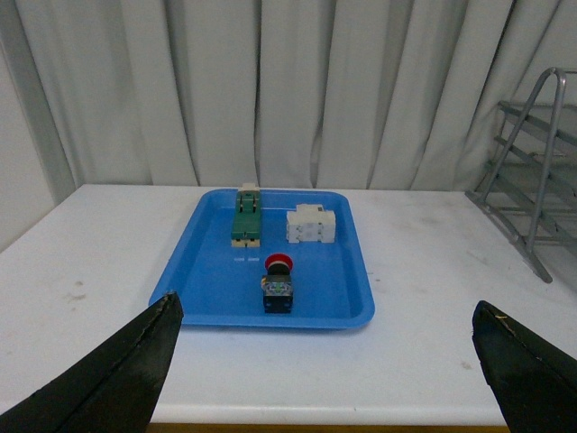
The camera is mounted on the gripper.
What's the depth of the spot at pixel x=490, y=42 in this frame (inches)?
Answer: 22.7 inches
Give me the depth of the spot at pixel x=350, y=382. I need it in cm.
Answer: 37.6 centimeters
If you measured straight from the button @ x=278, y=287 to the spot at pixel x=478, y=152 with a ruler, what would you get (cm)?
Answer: 49.8 centimeters
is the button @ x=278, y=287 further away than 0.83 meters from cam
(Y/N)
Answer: N
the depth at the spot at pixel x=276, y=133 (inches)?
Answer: 26.3 inches
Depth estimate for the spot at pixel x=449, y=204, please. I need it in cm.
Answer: 71.4 centimeters
